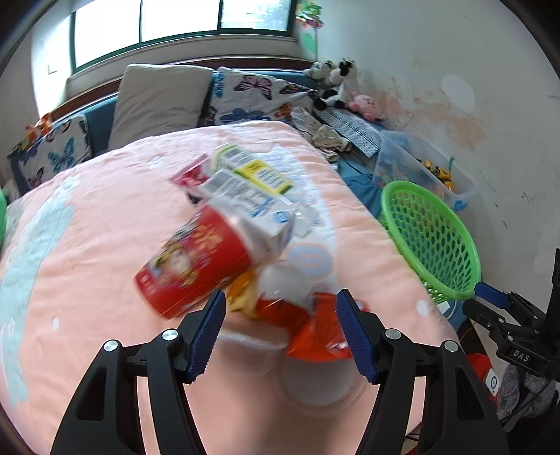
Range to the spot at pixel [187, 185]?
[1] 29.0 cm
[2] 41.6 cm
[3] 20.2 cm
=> [1]
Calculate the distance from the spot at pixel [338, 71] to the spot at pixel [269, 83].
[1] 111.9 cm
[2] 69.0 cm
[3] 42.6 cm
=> [3]
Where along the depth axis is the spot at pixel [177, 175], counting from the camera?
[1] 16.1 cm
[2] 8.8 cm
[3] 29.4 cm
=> [3]
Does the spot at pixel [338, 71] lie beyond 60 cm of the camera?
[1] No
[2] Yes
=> [2]
